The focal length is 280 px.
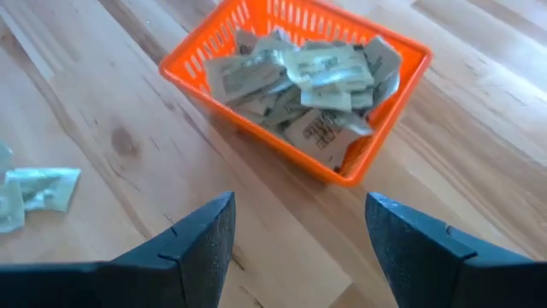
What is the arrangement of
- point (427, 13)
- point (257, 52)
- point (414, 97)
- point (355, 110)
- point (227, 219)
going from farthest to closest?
point (427, 13), point (414, 97), point (257, 52), point (355, 110), point (227, 219)

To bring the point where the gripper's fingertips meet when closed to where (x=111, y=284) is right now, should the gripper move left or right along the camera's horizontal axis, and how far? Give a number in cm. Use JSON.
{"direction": "left", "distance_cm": 3.4}

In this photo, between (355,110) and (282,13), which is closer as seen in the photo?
(355,110)

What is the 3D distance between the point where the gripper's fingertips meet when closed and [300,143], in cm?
10.3

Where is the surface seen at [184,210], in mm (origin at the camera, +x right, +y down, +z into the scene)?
(-71, 42, 212)

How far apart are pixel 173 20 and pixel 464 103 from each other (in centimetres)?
28.4

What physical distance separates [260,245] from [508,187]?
188 millimetres

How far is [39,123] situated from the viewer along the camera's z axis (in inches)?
9.74

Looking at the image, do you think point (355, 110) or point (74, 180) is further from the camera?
point (74, 180)

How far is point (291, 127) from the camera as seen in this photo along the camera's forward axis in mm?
207

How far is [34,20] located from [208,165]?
0.263 metres

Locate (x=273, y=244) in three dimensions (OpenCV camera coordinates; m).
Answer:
(-0.003, 0.064, 0.200)

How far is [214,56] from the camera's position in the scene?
0.222m

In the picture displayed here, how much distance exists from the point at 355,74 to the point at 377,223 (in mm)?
131

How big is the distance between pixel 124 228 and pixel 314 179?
5.90 inches

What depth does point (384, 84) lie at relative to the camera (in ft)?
0.601

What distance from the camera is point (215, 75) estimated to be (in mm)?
210

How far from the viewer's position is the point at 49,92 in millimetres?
259

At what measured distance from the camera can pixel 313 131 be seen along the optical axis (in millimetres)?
199

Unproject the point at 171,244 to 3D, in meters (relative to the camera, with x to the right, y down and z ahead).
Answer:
(-0.025, 0.021, 0.066)

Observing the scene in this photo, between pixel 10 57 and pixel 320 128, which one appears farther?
pixel 10 57

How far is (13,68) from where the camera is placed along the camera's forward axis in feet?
0.890

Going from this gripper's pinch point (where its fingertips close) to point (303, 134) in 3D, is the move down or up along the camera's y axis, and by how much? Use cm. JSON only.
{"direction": "up", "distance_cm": 3.3}

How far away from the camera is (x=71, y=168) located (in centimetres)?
22.9

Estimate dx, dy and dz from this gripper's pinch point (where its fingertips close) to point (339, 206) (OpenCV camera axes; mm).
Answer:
(36, 20, 97)

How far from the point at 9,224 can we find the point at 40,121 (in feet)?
0.297

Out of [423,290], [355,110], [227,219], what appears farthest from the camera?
[355,110]
